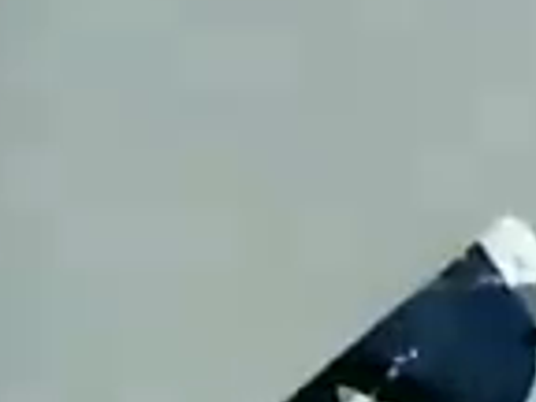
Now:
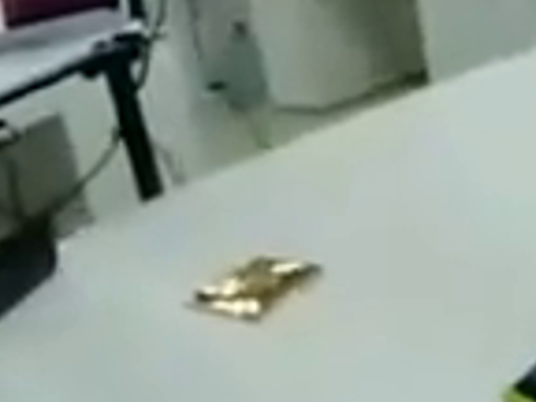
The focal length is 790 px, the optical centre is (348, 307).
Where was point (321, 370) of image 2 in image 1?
out of view
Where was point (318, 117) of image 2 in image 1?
out of view
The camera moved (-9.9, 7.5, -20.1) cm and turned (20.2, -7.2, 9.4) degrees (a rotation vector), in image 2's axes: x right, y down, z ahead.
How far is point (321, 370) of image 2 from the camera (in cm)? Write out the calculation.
Same point in image 1: out of view, so can't triangulate
Depth ≈ 35.4 cm
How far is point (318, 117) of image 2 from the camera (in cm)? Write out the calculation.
Same point in image 1: out of view, so can't triangulate
Depth ≈ 363.7 cm
